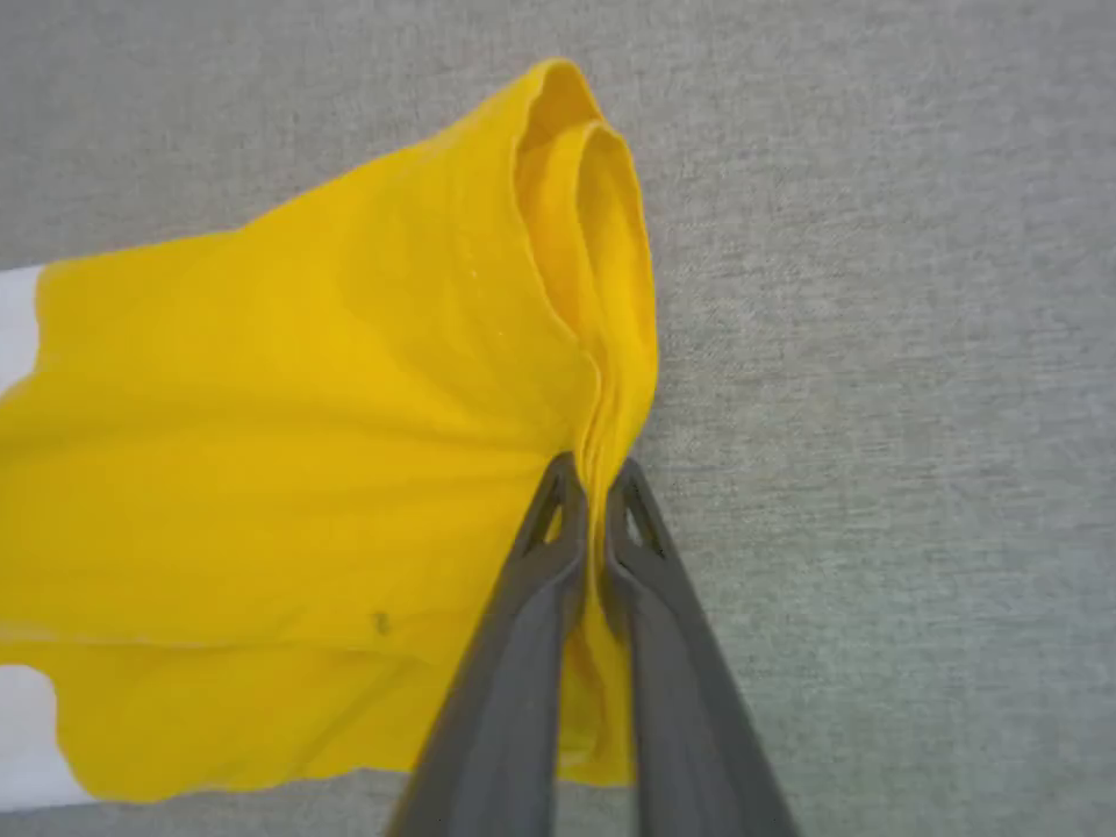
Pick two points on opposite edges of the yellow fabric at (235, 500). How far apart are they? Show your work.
Actual size ≈ 12.4 cm
Edge pixels: (133, 250), (345, 771)
Apparent size = √((345 − 133)² + (771 − 250)²) = 562 px
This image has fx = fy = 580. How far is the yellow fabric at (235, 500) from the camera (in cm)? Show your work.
Distance from the camera = focal length × actual size / apparent size = 580 × 12.4 / 562 = 12.8 cm
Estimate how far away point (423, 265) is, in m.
0.10
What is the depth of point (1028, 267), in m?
0.10
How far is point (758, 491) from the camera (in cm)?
10.6
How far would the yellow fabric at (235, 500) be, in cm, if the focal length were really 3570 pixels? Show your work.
Distance from the camera = focal length × actual size / apparent size = 3570 × 12.4 / 562 = 78.8 cm
